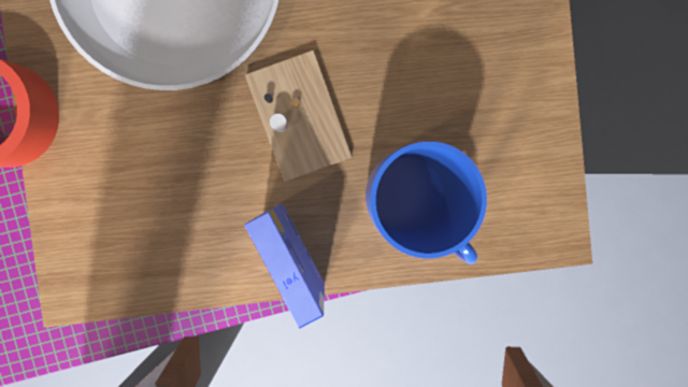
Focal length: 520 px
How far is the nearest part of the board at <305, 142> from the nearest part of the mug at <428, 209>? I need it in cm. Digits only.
2.3

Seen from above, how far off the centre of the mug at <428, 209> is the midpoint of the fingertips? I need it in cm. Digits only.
7.8

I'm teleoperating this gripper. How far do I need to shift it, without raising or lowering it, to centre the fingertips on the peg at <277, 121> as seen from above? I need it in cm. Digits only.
11.8

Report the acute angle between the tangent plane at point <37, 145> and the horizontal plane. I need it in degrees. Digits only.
90

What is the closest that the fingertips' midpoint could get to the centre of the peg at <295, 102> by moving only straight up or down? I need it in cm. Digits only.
13.0

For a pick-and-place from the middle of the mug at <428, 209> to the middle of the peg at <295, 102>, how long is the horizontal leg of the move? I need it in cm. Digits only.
13.4

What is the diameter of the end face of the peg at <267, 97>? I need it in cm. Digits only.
0.7

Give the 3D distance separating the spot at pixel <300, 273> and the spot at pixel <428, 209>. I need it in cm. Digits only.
16.2

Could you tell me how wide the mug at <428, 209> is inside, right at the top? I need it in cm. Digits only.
7.9

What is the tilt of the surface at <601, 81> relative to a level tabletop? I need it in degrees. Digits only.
90

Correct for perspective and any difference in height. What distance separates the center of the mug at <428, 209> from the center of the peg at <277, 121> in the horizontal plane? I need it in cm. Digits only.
13.5

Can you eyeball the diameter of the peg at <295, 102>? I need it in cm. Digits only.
0.8

